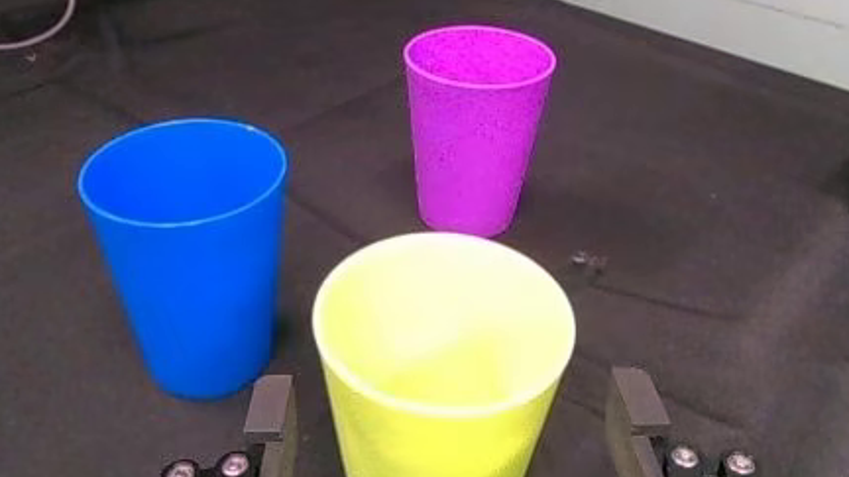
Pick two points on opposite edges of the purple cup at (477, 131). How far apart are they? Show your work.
Actual size ≈ 5.0 cm
Endpoints: (413, 131), (535, 131)
Size in the image = 535 − 413 = 122 px
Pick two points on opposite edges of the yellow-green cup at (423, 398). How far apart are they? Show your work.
Actual size ≈ 5.4 cm
Endpoints: (334, 418), (565, 368)
Size in the image = √((565 − 334)² + (418 − 368)²) = 236 px
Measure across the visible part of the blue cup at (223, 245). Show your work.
Actual size ≈ 5.4 cm
Endpoints: (117, 286), (282, 223)
Size in the image = √((282 − 117)² + (286 − 223)²) = 177 px
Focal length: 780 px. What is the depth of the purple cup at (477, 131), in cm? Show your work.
Depth = focal length × actual size ÷ size in the image = 780 × 5.0 ÷ 122 = 32.0 cm
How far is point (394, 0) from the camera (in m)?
0.609
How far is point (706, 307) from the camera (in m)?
0.314
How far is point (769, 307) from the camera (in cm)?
31.5
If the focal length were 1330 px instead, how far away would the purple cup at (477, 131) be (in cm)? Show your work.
Depth = focal length × actual size ÷ size in the image = 1330 × 5.0 ÷ 122 = 54.5 cm
